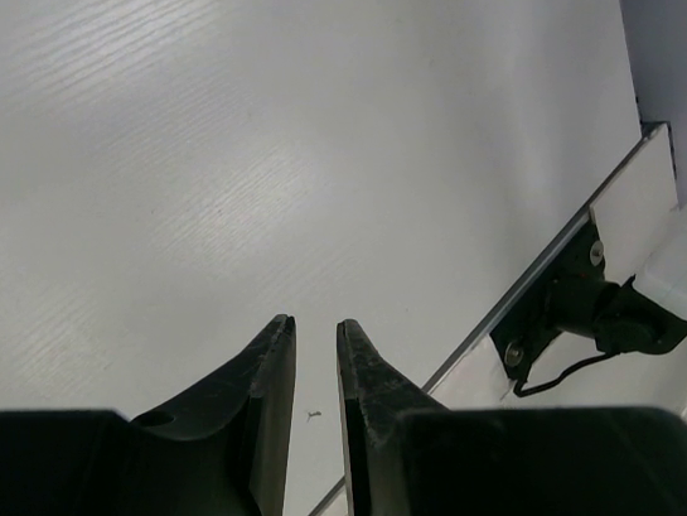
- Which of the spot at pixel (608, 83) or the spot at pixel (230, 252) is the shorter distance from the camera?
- The spot at pixel (230, 252), it seems.
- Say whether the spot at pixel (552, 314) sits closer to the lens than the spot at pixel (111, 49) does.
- No.
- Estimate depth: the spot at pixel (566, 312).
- Close to 508 millimeters.
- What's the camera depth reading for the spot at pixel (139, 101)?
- Its depth is about 270 millimeters.
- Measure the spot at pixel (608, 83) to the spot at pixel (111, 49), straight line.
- I'd say 510 millimeters.
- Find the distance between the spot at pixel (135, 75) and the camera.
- Its depth is about 267 millimeters.
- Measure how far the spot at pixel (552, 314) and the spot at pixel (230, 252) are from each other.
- Around 365 millimeters.
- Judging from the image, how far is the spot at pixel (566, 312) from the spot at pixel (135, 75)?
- Looks like 447 millimeters.
